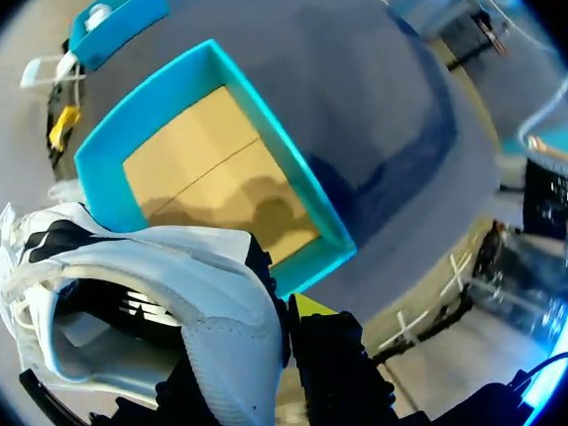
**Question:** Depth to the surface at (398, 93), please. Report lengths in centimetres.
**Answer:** 38.3

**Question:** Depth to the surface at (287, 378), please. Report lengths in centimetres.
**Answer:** 122.8

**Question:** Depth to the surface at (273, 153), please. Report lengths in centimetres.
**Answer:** 34.2

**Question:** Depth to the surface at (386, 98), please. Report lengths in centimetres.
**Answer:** 38.1

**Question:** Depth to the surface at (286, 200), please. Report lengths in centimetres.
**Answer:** 37.1

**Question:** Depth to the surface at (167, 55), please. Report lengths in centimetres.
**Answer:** 34.5

